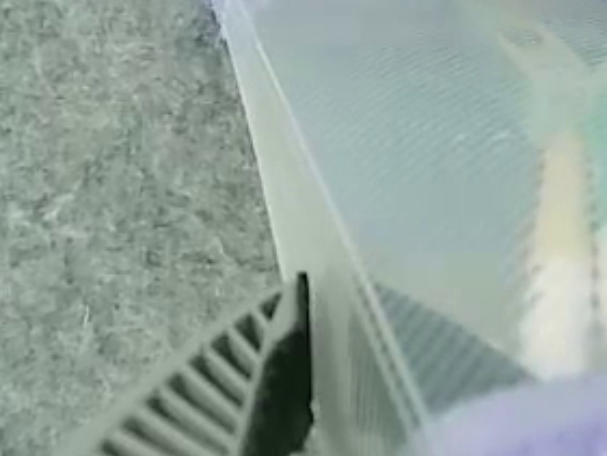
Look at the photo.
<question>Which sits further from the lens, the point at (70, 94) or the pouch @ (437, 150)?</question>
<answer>The point at (70, 94) lies farther out.</answer>
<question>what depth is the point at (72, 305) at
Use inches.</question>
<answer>Depth: 10.4 in.</answer>
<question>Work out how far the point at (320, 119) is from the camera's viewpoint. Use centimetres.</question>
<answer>Approximately 21.5 cm.</answer>
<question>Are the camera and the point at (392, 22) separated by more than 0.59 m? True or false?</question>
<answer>false</answer>
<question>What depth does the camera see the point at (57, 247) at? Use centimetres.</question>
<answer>Estimated at 26.3 cm.</answer>
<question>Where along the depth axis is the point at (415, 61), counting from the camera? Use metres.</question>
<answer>Estimated at 0.234 m.</answer>
